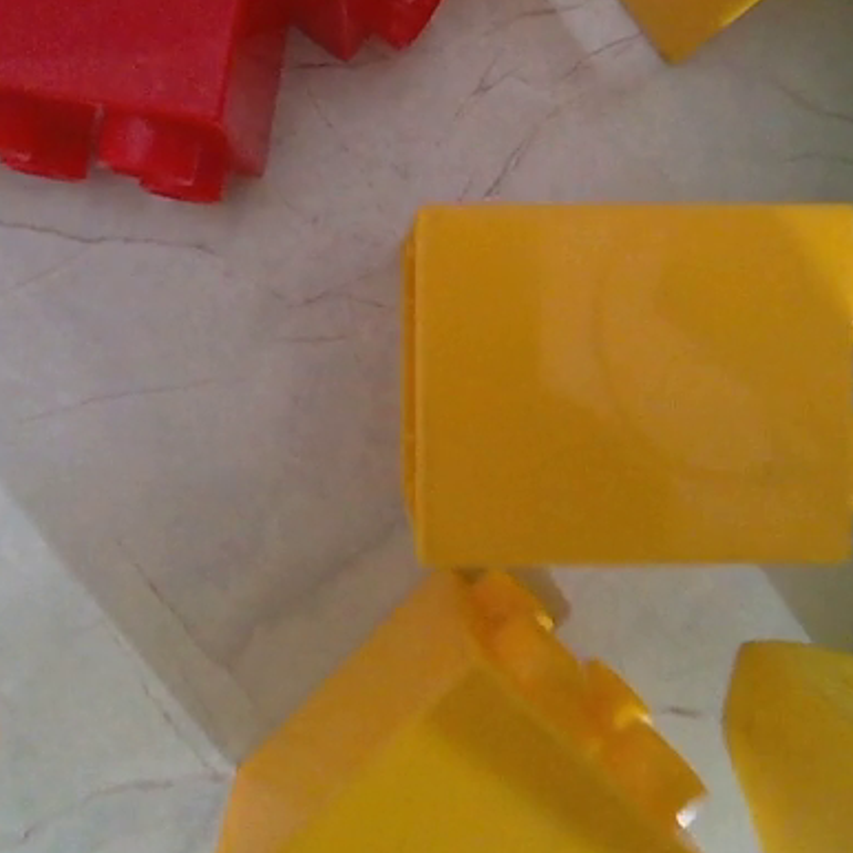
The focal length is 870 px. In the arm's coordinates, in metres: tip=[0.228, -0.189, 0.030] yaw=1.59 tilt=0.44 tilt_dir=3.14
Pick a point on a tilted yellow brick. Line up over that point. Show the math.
Tilted yellow brick: pixel (405, 736)
Where the gripper would land: (354, 691)
Error right in the picture ≈ 0.005 m
Error up in the picture ≈ 0.002 m
Picture right, in the arm's axes = (cos(yaw), sin(yaw)) = (cos(1.59), sin(1.59)) = (-0.019, 1.000)
Picture up, in the arm's axes = (-sin(yaw), cos(yaw)) = (-1.000, -0.019)
Move = error right · picture right + error up · picture up = 0.005 · (-0.019, 1.000) + 0.002 · (-1.000, -0.019) = (-0.002, 0.005) m
New position = tip + move = (0.228, -0.189) + (-0.002, 0.005) = (0.226, -0.184) m
Distance to move = √((-0.002)² + 0.005²) = 0.005 m
Lined up before the move (within 0.02 m)? 0.005 < 0.02, so yes
